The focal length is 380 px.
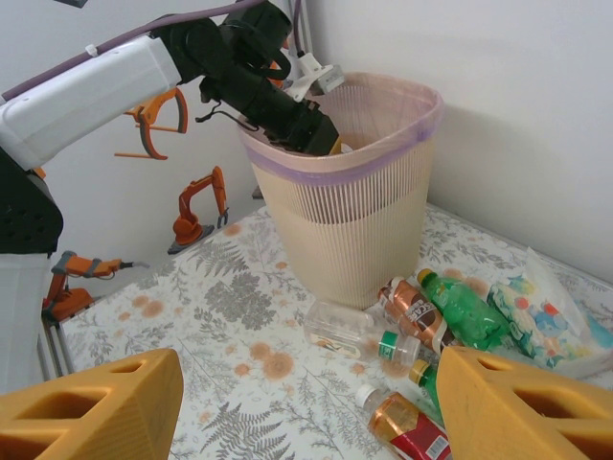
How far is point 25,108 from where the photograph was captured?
1.090 feet

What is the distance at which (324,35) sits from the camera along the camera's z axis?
34.17 inches

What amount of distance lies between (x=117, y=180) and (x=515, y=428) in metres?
0.80

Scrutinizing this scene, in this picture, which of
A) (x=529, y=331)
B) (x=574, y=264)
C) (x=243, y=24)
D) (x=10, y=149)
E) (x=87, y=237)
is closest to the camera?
(x=10, y=149)

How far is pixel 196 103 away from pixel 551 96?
632 mm

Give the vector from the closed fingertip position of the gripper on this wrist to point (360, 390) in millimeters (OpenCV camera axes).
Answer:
(67, 171, 385)

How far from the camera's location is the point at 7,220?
13.44 inches

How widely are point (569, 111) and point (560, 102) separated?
0.02 meters

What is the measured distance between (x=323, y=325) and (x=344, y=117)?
0.35m

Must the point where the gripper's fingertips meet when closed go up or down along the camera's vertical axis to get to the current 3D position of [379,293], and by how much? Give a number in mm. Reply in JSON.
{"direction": "down", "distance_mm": 65}

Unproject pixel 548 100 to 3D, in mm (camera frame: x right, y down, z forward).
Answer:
(357, -191, 555)

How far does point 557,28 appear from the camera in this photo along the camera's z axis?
19.79 inches

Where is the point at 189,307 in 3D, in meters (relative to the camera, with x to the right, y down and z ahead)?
(-0.217, 0.143, 0.690)

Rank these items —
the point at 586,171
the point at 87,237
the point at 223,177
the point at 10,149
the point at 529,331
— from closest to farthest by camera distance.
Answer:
the point at 10,149
the point at 529,331
the point at 586,171
the point at 87,237
the point at 223,177

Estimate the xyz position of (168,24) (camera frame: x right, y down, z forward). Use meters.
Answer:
(-0.142, -0.209, 0.382)

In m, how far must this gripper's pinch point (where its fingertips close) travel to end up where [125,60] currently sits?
0.38

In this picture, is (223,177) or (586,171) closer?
(586,171)

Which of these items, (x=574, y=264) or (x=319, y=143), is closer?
(x=319, y=143)

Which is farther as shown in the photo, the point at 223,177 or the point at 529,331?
the point at 223,177

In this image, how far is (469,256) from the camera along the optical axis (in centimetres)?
67.1

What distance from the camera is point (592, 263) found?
63.1cm

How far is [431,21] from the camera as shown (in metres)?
0.64

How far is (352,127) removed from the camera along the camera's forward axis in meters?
0.65

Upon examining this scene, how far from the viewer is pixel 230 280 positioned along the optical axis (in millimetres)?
725

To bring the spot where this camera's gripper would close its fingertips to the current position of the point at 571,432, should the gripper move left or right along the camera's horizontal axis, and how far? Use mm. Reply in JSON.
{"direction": "right", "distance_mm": 40}

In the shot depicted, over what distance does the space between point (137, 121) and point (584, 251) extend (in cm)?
83.1

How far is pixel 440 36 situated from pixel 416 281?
16.61 inches
